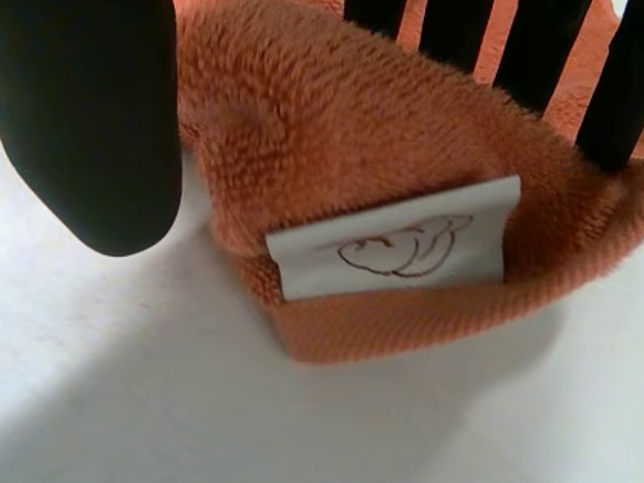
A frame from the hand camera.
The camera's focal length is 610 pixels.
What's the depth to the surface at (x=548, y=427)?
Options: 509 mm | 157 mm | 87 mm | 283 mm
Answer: 157 mm
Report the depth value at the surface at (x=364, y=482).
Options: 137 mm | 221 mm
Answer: 137 mm
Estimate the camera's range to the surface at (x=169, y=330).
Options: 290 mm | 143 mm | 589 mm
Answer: 143 mm
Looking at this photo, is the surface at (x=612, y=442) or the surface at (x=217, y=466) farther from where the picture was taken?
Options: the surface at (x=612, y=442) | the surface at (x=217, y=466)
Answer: the surface at (x=612, y=442)
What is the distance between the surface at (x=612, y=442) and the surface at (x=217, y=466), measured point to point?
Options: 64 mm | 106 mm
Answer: 106 mm
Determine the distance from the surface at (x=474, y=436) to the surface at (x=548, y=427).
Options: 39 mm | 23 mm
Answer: 23 mm
